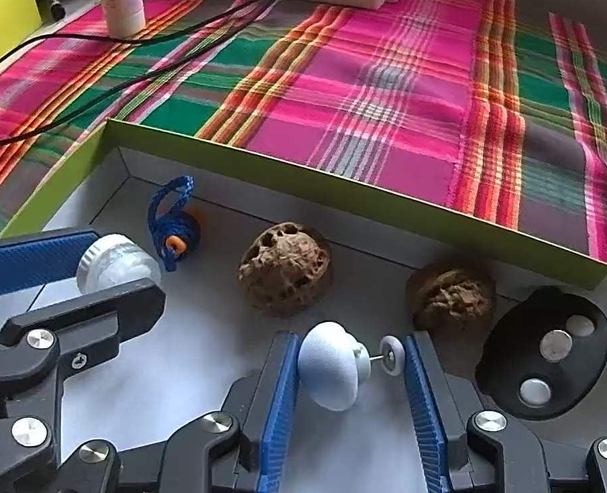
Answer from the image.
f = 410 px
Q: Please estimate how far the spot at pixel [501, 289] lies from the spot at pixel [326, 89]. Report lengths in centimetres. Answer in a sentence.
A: The direct distance between the spot at pixel [501, 289] and the spot at pixel [326, 89] works out to 14.3 centimetres.
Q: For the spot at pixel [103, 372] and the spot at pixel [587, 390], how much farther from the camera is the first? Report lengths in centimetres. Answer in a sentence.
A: The distance from the camera to the spot at pixel [103, 372] exceeds that to the spot at pixel [587, 390] by 3.7 centimetres.
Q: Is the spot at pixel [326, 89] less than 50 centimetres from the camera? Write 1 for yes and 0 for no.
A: 1
